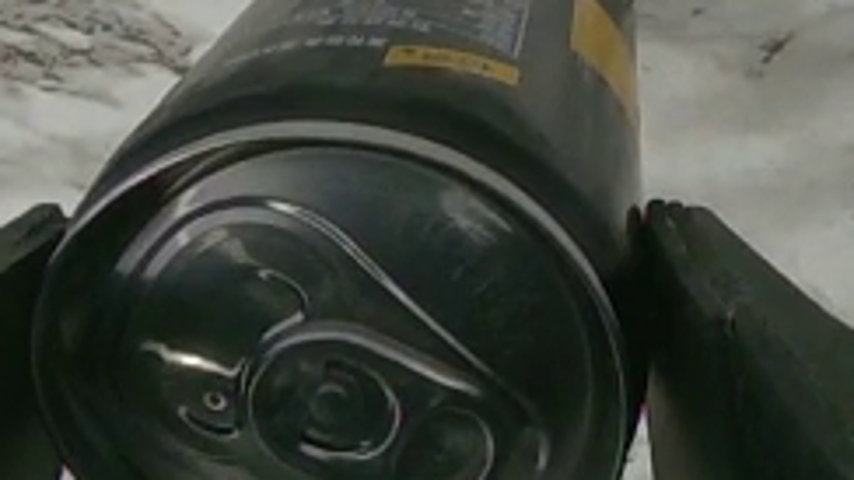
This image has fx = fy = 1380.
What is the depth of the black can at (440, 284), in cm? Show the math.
Real span ≈ 5.5 cm
Edges: (200, 65), (626, 455)
Span in pixels = √((626 − 200)² + (455 − 65)²) = 578 px
Distance from the camera = focal length × real span ÷ span in pixels = 1380 × 5.5 ÷ 578 = 13.1 cm
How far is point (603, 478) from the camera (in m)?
0.126
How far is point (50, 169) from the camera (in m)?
0.306
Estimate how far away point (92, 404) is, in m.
0.130
